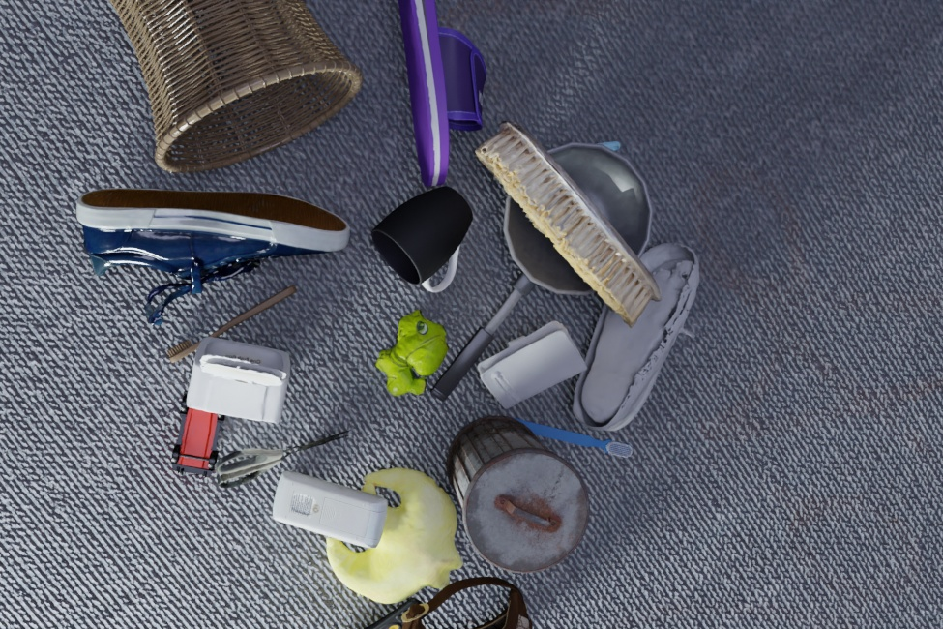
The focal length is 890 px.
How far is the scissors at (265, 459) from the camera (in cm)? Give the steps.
Edge pixels: (221, 487), (347, 431)
Real size parallel to the image plane ≈ 15.9 cm
Size in pixels = √((347 − 221)² + (487 − 431)²) = 138 px
Distance = focal length × real size / size in pixels = 890 × 15.9 / 138 = 102.5 cm
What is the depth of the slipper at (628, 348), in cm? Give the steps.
Edge pixels: (681, 245), (588, 426)
Real size parallel to the image plane ≈ 24.6 cm
Size in pixels = √((681 − 588)² + (426 − 245)²) = 203 px
Distance = focal length × real size / size in pixels = 890 × 24.6 / 203 = 107.9 cm
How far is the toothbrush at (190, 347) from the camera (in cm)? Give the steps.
Edge pixels: (167, 358), (293, 285)
Real size parallel to the image plane ≈ 16.8 cm
Size in pixels = √((293 − 167)² + (358 − 285)²) = 146 px
Distance = focal length × real size / size in pixels = 890 × 16.8 / 146 = 102.4 cm
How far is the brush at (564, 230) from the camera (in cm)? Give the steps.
Edge pixels: (493, 136), (645, 305)
Real size parallel to the image plane ≈ 25.4 cm
Size in pixels = √((645 − 493)² + (305 − 136)²) = 227 px
Distance = focal length × real size / size in pixels = 890 × 25.4 / 227 = 99.6 cm
